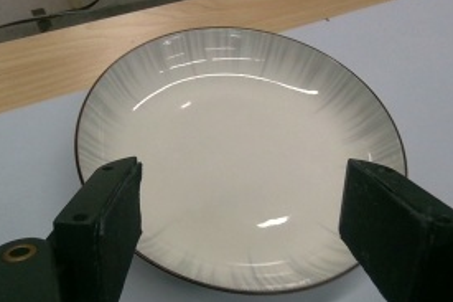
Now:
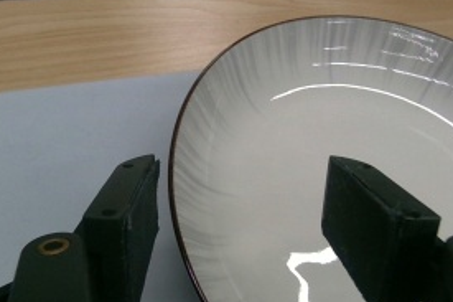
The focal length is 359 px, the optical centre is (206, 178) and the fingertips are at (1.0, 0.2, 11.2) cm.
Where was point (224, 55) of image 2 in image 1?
[107, 72]
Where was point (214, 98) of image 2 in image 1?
[108, 104]
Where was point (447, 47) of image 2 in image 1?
[268, 38]
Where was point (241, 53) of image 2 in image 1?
[120, 69]
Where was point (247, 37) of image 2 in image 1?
[123, 56]
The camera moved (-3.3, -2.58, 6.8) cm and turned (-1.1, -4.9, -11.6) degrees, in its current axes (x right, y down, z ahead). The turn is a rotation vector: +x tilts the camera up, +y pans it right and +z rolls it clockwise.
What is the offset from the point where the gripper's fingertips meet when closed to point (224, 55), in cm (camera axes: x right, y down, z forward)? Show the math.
Same point in image 1: (107, 72)
Lens distortion: small
With the camera's turn undone = (107, 72) rotated by (1.1, 4.9, 11.6) degrees = (162, 52)
Parallax in x = 162 − 224 = -62 px
Pixels from centre = 162 − 206 = -44 px
Depth = (focal length × move right − pixels from centre × move ahead) / parallax = (359 × (-3.3) − (-44) × 6.8) / (-62) = (-1184.7 − (-299.2)) / (-62) = -885.5 / (-62) = 14.3 cm
Right of the camera = (x − centre x) × depth / focal length = (224 − 206) × 14.3 / 359 = 0.7 cm
Down from the camera = (y − centre y) × depth / focal length = (55 − 178) × 14.3 / 359 = -4.9 cm
From the fingertips = (right, down, depth) − fingertips = (0.7, -4.9, 14.3) − (1.0, 0.2, 11.2) = (-0.3, -5.1, 3.1) cm
Would the fingertips close on that exact spot? no
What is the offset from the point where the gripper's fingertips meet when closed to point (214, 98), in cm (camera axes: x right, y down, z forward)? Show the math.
Same point in image 1: (108, 104)
Lens distortion: small
With the camera's turn undone = (108, 104) rotated by (1.1, 4.9, 11.6) degrees = (157, 83)
Parallax in x = 157 − 214 = -57 px
Pixels from centre = 157 − 206 = -49 px
Depth = (focal length × move right − pixels from centre × move ahead) / parallax = (359 × (-3.3) − (-49) × 6.8) / (-57) = (-1184.7 − (-333.2)) / (-57) = -851.5 / (-57) = 14.9 cm
Right of the camera = (x − centre x) × depth / focal length = (214 − 206) × 14.9 / 359 = 0.3 cm
Down from the camera = (y − centre y) × depth / focal length = (98 − 178) × 14.9 / 359 = -3.3 cm
From the fingertips = (right, down, depth) − fingertips = (0.3, -3.3, 14.9) − (1.0, 0.2, 11.2) = (-0.7, -3.5, 3.7) cm
Would the fingertips close on that exact spot? no
